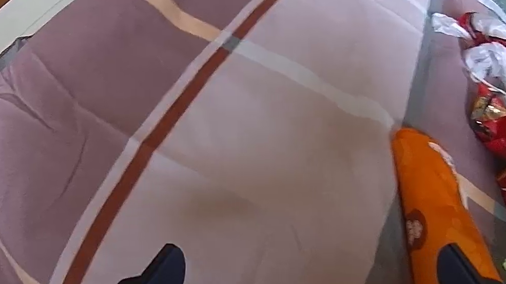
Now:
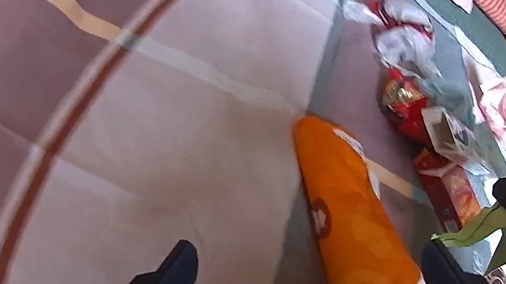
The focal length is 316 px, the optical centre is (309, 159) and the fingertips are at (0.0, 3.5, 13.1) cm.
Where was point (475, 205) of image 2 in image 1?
out of view
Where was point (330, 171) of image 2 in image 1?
[426, 184]
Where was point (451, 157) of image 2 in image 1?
out of view
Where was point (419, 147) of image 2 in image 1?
[503, 164]
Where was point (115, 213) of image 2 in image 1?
[212, 209]
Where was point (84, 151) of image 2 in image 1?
[183, 147]
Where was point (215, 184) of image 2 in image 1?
[315, 189]
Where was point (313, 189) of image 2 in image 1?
[410, 200]
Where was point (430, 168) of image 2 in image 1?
out of view
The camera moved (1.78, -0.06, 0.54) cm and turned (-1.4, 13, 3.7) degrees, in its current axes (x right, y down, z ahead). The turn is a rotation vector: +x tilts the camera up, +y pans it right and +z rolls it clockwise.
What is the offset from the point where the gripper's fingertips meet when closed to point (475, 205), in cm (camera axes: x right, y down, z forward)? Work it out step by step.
Same point in image 1: out of view, so can't triangulate
Depth by eye ≈ 30.3 cm
Right of the camera ≈ 17.9 cm
Down from the camera ≈ 5.0 cm
From the fingertips = (right, down, depth) - fingertips = (17.9, 5.0, 30.3) - (0.0, 3.5, 13.1) = (17.9, 1.5, 17.2) cm
Between the fingers? no
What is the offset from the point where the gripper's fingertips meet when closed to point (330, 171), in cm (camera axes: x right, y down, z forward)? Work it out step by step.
Same point in image 1: (426, 184)
Lens distortion: too large to triangulate
Depth by eye ≈ 20.6 cm
Right of the camera = (x - centre x) × depth / focal length = (330 - 309) × 20.6 / 316 = 1.4 cm
Down from the camera = (y - centre y) × depth / focal length = (171 - 159) × 20.6 / 316 = 0.8 cm
From the fingertips = (right, down, depth) - fingertips = (1.4, 0.8, 20.6) - (0.0, 3.5, 13.1) = (1.4, -2.7, 7.5) cm
Between the fingers? no
